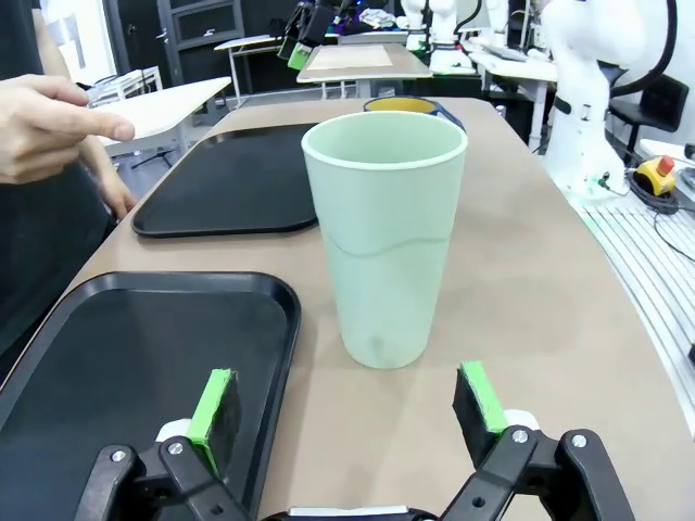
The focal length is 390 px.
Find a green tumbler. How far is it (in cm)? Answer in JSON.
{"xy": [384, 168], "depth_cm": 16.6}
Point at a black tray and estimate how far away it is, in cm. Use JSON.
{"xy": [136, 341], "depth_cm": 29.8}
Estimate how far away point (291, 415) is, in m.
0.245
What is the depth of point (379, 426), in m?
0.235
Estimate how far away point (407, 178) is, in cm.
16.9
